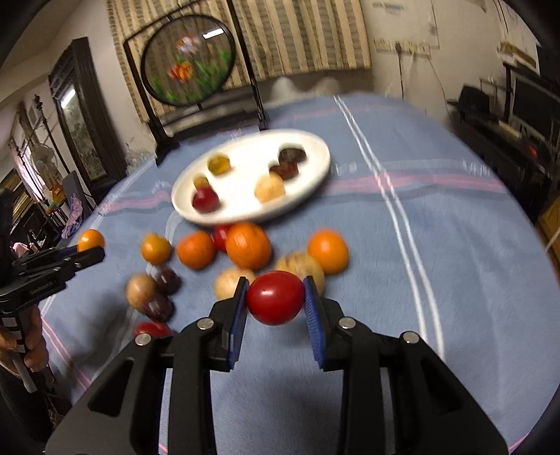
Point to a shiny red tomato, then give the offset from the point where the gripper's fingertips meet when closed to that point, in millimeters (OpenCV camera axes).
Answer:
(275, 298), offset (-2, -2, -27)

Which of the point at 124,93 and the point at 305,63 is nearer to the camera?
the point at 305,63

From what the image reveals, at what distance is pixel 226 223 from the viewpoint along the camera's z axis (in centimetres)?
23.9

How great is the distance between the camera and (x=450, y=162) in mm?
248

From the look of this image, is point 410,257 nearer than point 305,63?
Yes

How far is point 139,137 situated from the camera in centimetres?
128.9

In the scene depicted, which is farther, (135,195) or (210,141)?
(210,141)

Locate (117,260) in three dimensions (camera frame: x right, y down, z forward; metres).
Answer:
(-0.265, 0.054, 0.283)

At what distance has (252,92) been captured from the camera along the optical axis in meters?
0.499

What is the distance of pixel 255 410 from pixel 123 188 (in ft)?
2.021

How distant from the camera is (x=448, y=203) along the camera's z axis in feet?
0.651

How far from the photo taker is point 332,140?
0.375 m

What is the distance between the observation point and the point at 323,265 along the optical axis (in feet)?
0.589

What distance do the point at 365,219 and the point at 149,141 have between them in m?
1.640

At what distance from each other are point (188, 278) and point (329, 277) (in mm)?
155

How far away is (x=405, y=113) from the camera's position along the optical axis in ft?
1.355

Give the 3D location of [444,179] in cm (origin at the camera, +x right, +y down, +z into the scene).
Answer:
(23.0, -6.8, 22.5)

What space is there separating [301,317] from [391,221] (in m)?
0.142
